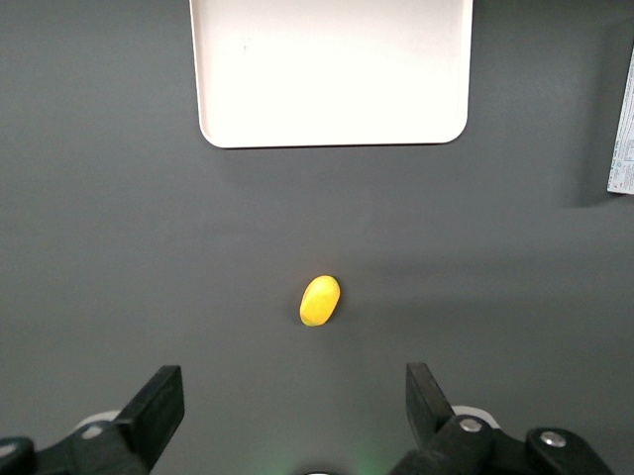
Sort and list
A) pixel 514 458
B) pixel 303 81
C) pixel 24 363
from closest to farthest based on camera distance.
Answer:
pixel 514 458, pixel 303 81, pixel 24 363

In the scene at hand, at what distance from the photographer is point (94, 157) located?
0.54m

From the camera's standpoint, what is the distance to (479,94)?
1.717 ft

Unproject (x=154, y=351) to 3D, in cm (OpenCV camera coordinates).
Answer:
(-26.5, 17.4, 61.1)

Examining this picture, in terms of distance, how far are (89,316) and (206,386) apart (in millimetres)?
214

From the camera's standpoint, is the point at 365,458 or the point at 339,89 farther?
the point at 365,458

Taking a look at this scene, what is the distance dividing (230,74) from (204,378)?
46.5cm

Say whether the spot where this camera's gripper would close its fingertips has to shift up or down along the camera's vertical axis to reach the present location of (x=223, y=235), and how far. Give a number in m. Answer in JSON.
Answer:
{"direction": "up", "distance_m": 0.064}

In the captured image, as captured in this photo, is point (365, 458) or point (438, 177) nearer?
point (438, 177)

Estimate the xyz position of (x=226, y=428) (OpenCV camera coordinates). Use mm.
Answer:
(-157, 313, 642)

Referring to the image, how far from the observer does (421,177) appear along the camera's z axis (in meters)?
0.55

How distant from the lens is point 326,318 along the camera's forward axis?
568 mm

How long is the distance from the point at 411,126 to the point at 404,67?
0.252 feet

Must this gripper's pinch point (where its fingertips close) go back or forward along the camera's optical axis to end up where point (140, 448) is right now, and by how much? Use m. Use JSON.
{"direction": "back", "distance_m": 0.049}

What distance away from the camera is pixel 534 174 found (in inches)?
21.52

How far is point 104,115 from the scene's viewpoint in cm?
52.9

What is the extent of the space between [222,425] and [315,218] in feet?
1.26

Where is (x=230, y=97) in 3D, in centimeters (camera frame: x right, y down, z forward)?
(-12.2, -19.9, 52.4)

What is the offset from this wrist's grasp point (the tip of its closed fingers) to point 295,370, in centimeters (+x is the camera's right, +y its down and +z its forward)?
(-2.7, 15.4, 45.5)

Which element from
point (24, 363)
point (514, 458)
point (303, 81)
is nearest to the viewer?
point (514, 458)

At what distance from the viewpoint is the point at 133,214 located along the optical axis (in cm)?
56.2

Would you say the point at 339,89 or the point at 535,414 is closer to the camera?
the point at 339,89

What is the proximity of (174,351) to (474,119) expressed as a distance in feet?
1.87

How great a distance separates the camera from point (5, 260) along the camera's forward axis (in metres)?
0.58

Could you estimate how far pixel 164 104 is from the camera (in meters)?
0.53

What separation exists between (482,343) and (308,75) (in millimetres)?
482

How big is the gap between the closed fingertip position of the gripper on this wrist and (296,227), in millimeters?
412
